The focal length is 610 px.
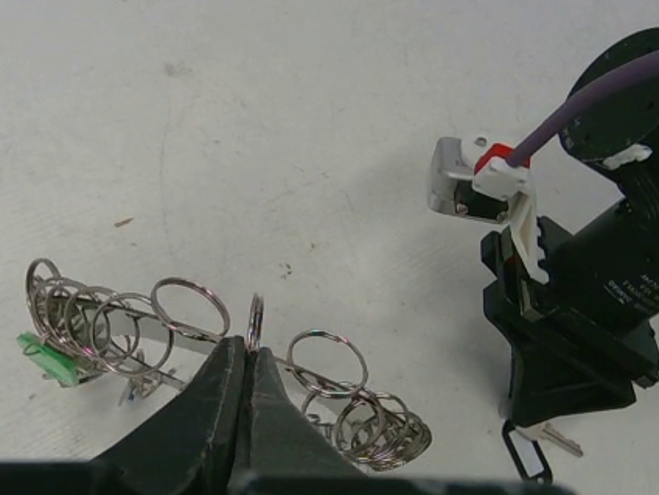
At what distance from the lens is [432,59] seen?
518 millimetres

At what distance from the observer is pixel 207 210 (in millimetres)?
413

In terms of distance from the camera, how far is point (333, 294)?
412 millimetres

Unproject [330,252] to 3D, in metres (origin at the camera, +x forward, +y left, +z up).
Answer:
(0.424, 0.000, -0.004)

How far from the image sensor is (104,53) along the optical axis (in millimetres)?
441

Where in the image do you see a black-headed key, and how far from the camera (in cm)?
(560, 442), 41.0 cm

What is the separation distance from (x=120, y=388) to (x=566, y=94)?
1.403 feet

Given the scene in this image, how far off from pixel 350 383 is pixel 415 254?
0.358 feet

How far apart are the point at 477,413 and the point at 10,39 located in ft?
1.367

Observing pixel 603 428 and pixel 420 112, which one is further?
pixel 420 112

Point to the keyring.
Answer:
(146, 324)

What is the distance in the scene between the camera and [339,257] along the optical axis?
0.424 m

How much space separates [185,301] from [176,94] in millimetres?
158

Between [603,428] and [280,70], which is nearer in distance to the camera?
[603,428]

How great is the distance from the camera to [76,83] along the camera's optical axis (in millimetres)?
426

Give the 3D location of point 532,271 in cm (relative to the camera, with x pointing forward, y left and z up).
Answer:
(31.4, -10.0, -1.2)

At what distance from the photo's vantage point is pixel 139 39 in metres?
0.454

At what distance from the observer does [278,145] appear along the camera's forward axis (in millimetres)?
448

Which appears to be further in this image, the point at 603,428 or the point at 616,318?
the point at 603,428
